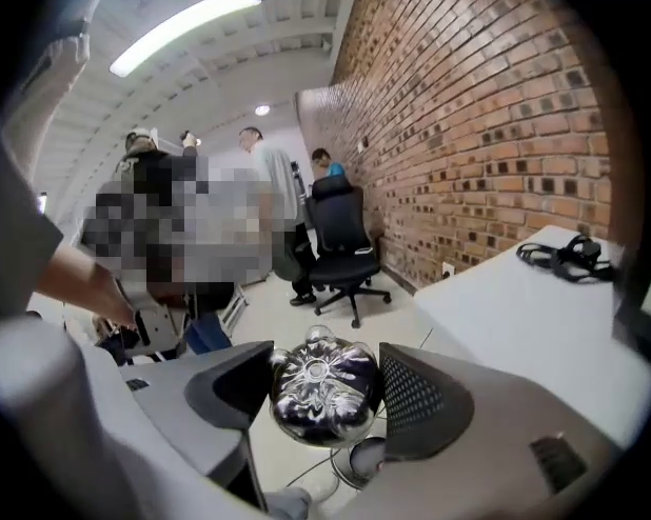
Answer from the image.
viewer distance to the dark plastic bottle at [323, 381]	8 cm
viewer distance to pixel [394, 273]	158 cm
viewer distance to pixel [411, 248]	118 cm
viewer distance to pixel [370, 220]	189 cm
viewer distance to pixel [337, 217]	138 cm
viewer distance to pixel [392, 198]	124 cm
